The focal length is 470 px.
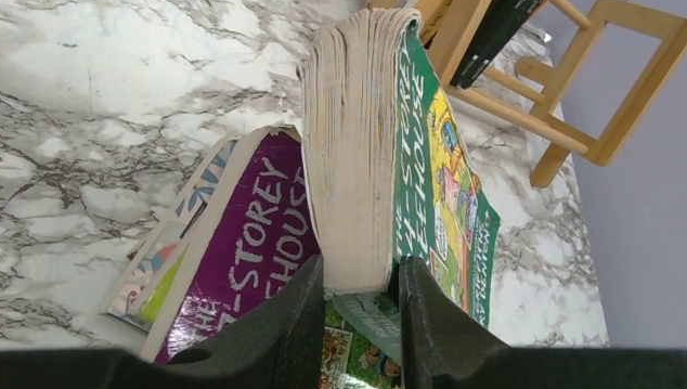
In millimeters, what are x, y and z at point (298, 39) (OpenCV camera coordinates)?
(-41, -147, 455)

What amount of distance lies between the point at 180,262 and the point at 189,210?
0.051 metres

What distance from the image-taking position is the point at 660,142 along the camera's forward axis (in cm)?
72.1

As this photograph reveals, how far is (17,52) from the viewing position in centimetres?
30.7

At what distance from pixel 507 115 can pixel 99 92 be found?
0.382 metres

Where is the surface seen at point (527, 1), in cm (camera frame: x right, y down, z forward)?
(15.2, -15.9, 37.7)

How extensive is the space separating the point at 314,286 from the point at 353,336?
0.535 ft

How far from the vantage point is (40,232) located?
290 millimetres

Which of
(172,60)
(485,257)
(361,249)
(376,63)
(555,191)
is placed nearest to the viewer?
(361,249)

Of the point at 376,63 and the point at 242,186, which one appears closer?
the point at 376,63

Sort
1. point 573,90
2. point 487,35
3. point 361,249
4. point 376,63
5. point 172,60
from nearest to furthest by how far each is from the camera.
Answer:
point 361,249 → point 376,63 → point 172,60 → point 487,35 → point 573,90

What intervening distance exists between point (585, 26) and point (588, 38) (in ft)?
0.056

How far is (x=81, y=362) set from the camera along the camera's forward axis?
0.035m

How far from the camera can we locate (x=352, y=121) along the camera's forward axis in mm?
163

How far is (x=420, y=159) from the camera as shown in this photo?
0.653 feet

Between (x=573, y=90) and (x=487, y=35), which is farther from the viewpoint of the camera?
(x=573, y=90)

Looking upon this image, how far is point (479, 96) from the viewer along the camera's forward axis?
0.466 m

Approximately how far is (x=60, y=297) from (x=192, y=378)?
11.39 inches

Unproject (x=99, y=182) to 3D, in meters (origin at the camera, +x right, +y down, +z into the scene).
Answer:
(-0.156, -0.007, 0.316)

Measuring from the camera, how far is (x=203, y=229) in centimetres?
23.5

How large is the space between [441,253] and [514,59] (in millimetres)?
625

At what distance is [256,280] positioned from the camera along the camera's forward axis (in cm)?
24.0

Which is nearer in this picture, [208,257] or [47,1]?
[208,257]
